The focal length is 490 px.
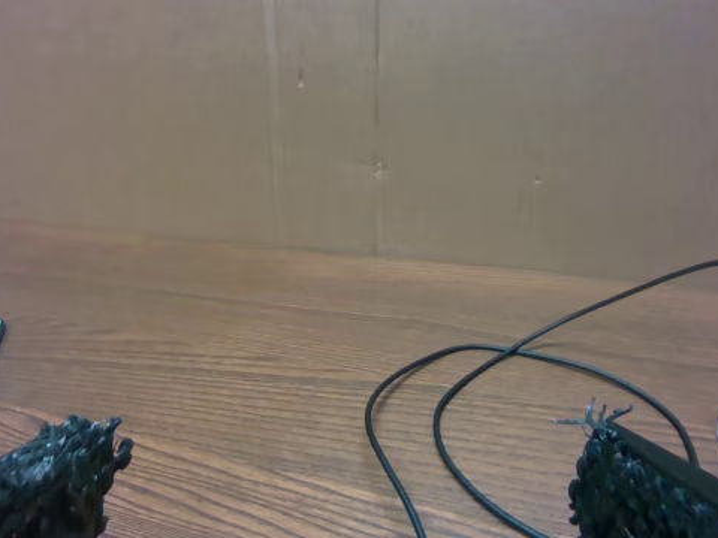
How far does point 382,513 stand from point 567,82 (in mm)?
456

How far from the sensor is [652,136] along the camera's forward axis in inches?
20.04

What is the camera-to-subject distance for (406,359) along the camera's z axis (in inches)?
17.60

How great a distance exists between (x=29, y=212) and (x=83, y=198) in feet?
0.453

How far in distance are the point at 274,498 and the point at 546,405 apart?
8.61 inches

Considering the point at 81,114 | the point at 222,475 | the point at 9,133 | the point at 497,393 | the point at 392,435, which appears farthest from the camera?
the point at 9,133

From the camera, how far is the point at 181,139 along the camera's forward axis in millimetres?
681

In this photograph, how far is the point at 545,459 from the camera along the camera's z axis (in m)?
0.336

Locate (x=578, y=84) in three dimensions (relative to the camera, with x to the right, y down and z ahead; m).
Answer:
(0.230, -0.194, 0.510)

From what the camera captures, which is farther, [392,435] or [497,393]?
[497,393]

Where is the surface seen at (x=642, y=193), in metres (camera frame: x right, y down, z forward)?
(0.311, -0.083, 0.534)

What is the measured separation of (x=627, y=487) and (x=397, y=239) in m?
0.568

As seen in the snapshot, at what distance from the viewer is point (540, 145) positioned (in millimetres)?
545

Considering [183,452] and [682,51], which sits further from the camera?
[682,51]

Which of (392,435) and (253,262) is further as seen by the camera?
(253,262)

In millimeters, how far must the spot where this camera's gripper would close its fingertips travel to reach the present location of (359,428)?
290

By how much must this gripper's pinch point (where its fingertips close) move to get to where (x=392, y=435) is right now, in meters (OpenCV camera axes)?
(0.027, 0.090, 0.267)

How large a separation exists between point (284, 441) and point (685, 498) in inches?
12.78

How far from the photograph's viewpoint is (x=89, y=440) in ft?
0.280

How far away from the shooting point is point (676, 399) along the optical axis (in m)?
0.385

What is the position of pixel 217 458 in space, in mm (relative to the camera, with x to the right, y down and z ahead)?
(-102, 136, 347)

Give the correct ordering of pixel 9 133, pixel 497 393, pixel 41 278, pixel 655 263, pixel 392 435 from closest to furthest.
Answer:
pixel 392 435, pixel 497 393, pixel 655 263, pixel 41 278, pixel 9 133

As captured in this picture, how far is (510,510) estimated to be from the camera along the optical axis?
0.984ft

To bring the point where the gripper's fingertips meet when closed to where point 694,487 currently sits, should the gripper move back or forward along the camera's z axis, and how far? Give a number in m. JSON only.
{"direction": "back", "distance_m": 0.027}

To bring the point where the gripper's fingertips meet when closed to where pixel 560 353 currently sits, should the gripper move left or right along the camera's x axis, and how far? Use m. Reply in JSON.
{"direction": "right", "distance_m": 0.187}

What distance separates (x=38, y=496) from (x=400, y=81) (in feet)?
1.835

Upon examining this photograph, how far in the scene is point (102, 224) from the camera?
0.791 m
